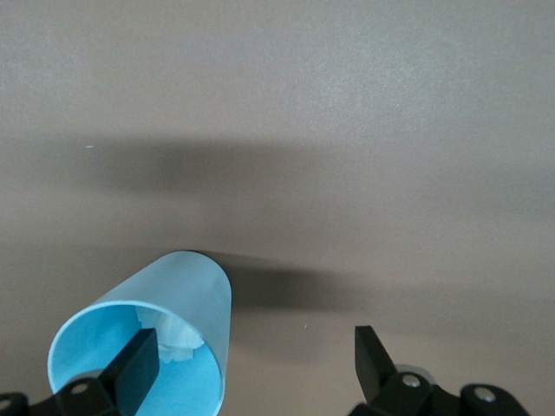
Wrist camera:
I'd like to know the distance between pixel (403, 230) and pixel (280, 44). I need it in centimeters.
13.2 cm
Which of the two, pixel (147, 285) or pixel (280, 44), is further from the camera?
pixel (280, 44)
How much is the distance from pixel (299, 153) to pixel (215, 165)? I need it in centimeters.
5.1 cm
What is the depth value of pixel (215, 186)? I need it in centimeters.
20.6 cm
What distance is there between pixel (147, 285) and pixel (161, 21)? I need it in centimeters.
14.2 cm
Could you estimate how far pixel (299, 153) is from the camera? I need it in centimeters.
19.9 cm
